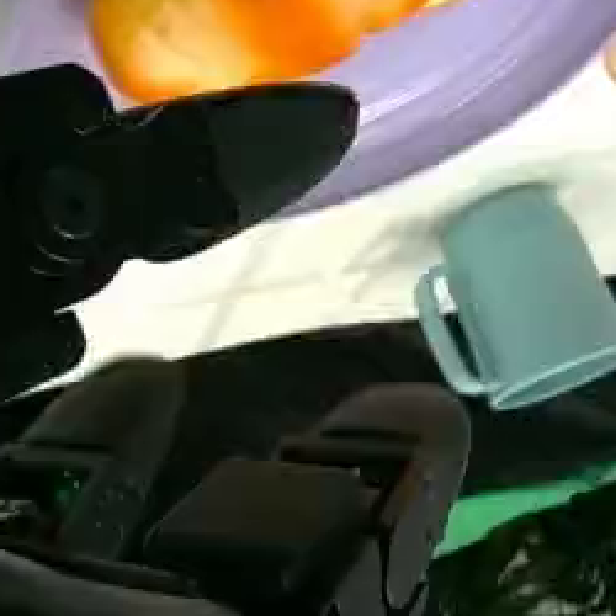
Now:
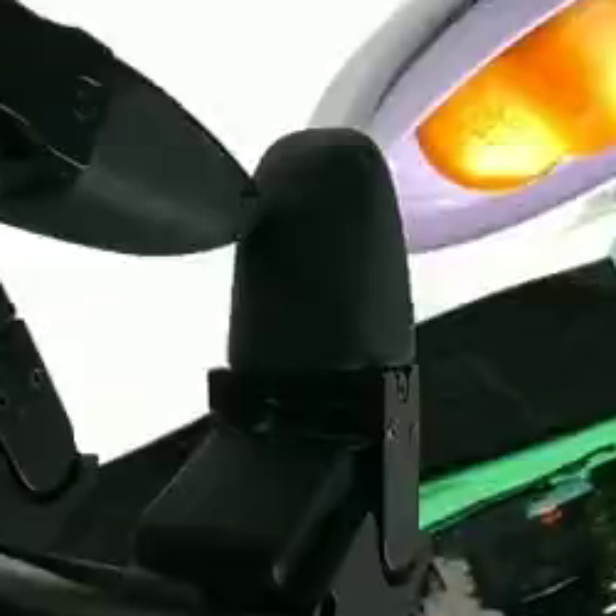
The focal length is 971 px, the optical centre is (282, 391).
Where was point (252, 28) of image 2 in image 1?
out of view
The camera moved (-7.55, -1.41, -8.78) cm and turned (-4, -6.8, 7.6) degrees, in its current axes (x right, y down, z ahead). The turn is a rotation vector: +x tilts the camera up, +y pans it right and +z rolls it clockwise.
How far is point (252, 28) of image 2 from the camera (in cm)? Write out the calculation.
Same point in image 1: out of view, so can't triangulate
Estimated depth ~ 25.5 cm
